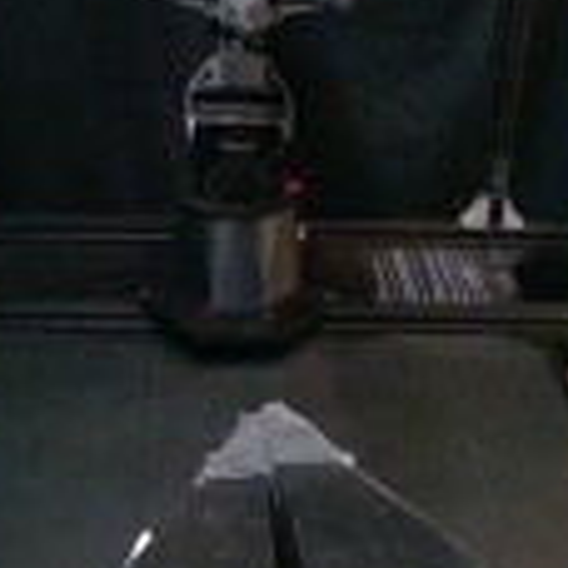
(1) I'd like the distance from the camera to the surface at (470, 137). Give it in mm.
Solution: 975
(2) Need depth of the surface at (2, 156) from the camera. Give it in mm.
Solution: 987
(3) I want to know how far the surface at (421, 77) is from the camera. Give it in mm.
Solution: 956
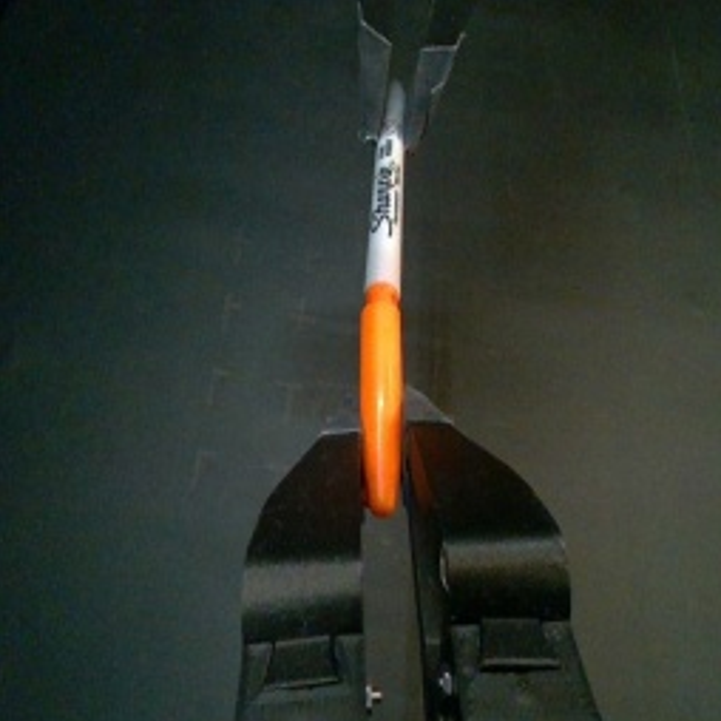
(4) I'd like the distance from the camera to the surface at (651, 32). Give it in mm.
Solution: 333
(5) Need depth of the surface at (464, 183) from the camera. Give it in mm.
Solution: 292
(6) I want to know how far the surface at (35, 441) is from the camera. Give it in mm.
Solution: 239
